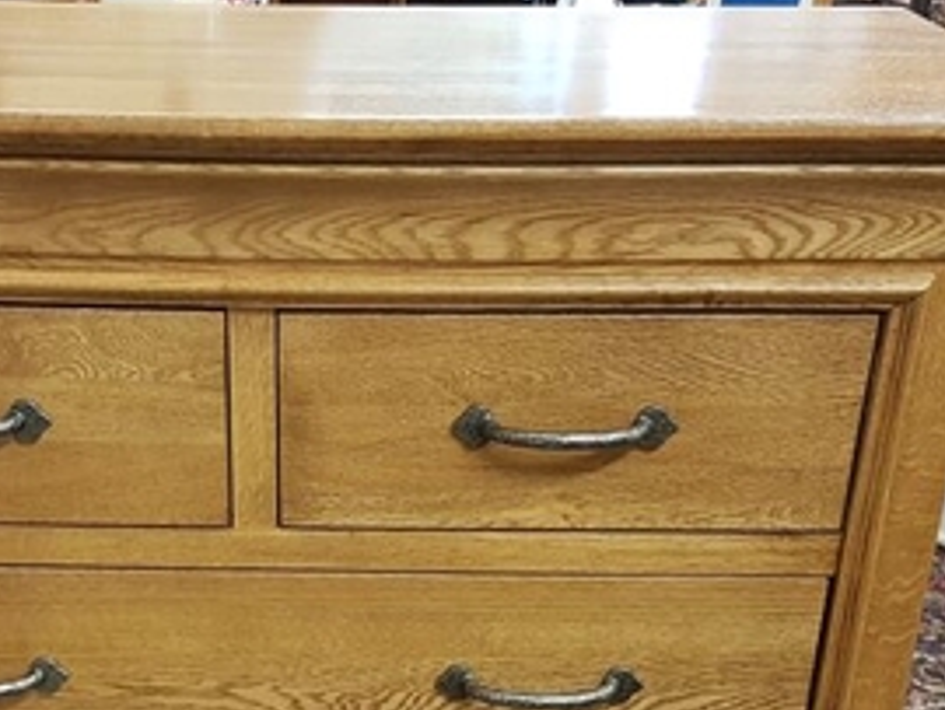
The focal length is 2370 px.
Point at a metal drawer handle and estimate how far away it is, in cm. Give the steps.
Position in the image: (614, 438)
Edges: (453, 431), (673, 431)
Size in the image = 673 - 453 = 220 px
Physical size: about 14.1 cm
Distance from the camera = focal length * physical size / size in the image = 2370 * 14.1 / 220 = 151.9 cm
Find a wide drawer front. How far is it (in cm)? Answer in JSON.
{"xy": [250, 669], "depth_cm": 160.8}
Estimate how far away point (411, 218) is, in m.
1.477
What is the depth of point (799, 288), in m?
1.487
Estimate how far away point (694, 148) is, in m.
1.439
